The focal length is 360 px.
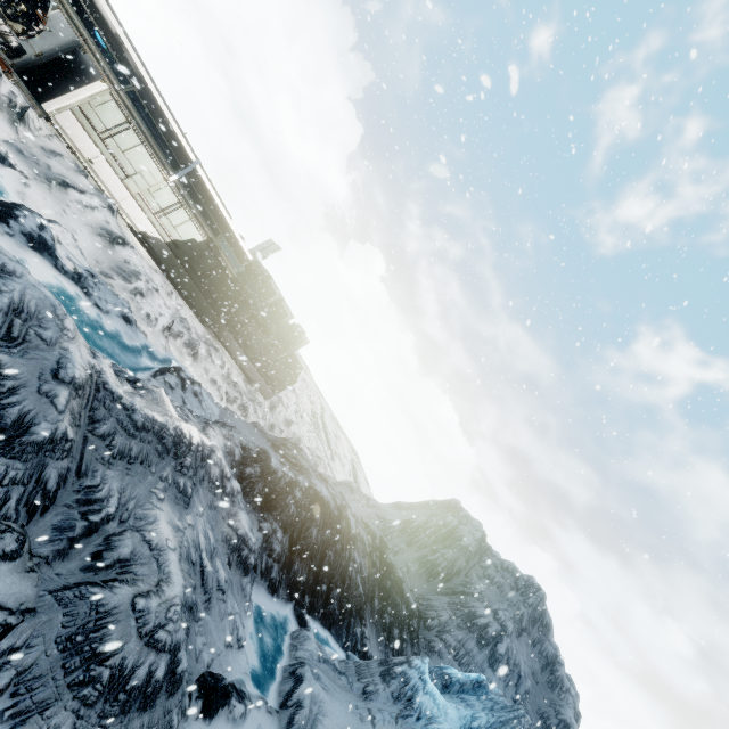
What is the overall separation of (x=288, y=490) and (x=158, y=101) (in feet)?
66.7

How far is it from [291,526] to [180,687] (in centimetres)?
801

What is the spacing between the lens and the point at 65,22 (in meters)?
13.8

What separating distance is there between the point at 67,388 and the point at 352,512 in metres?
18.3

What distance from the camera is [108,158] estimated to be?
16.5 meters

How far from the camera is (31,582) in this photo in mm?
4504

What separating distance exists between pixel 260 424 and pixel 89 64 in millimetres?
18312

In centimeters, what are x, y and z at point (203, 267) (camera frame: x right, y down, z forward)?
(-897, -542, 2028)

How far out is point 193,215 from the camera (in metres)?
19.2

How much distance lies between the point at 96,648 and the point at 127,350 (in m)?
10.2

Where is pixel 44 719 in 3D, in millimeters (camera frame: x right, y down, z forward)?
(-3422, 3801, 3904)

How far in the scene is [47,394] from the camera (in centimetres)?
524

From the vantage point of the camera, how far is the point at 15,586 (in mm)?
4320

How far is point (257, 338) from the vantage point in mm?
23688

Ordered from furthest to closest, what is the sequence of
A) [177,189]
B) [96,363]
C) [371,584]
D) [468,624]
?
[468,624]
[371,584]
[177,189]
[96,363]

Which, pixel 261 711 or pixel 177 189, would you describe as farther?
pixel 177 189

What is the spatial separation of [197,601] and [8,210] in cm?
1071

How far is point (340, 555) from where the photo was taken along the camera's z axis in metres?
16.6

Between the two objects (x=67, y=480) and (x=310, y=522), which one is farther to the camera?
(x=310, y=522)

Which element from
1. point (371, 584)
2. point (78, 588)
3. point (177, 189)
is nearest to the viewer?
point (78, 588)

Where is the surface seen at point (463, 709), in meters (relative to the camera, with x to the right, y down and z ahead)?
(2.88, 10.09, 10.67)

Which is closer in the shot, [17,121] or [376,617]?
[17,121]

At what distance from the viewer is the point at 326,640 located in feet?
45.7
